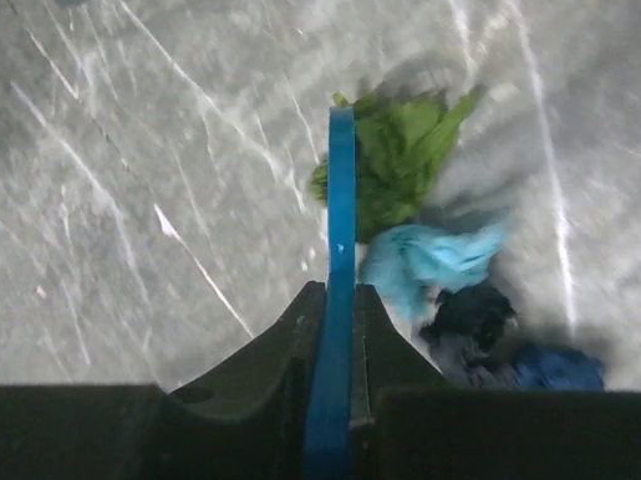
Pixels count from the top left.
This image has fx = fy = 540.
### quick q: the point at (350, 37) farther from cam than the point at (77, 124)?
nope

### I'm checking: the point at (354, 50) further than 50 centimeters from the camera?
nope

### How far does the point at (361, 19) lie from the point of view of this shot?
The depth is 19.8 centimeters.

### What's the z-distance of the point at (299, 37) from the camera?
21.4 centimeters or so.

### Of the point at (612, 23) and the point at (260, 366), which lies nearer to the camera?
The nearer one is the point at (260, 366).

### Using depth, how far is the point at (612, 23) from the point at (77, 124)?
Estimated: 27.3 centimeters.

